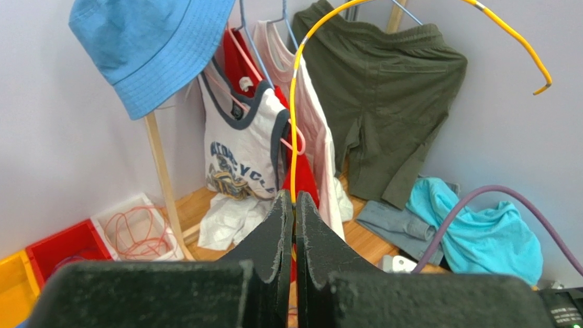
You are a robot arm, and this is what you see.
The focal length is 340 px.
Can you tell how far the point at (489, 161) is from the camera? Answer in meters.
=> Approx. 0.766 meters
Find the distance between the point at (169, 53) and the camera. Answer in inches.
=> Approx. 16.4 inches
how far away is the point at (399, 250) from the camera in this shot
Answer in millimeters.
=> Approx. 816 millimeters
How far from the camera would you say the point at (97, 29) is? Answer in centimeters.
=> Approx. 38.8 centimeters
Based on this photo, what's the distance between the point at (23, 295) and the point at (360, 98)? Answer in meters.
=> Approx. 0.837 meters
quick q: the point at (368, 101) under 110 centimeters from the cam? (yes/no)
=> Yes
